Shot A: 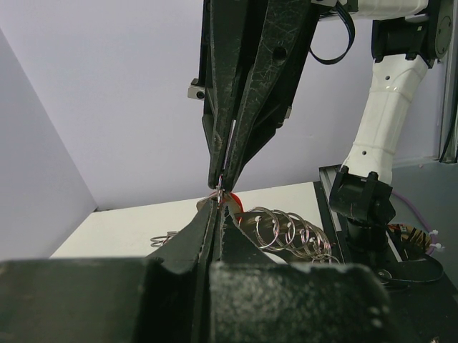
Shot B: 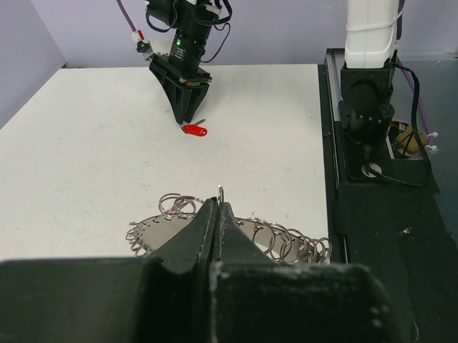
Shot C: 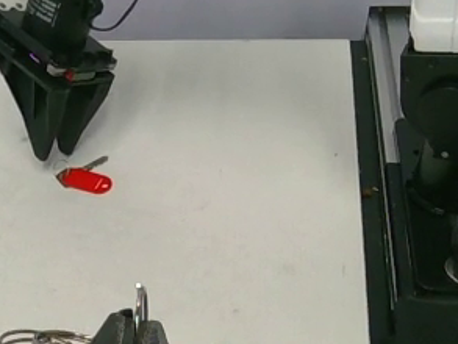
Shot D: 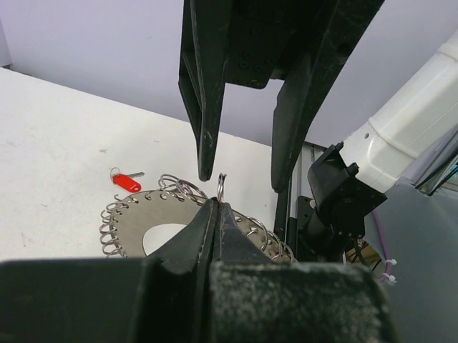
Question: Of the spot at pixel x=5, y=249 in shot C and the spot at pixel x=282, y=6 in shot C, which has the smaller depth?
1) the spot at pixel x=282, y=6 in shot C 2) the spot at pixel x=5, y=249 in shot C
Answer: 2

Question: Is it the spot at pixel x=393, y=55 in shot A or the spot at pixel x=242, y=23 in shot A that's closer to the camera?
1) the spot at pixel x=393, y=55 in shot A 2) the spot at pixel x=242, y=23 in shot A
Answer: 2

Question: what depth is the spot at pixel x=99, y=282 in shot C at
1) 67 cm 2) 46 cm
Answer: 2

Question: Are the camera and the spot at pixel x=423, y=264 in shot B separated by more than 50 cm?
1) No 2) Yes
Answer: 1

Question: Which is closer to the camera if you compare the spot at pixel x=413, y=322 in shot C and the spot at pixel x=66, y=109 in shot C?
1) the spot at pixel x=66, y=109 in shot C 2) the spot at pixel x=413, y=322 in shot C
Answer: 2

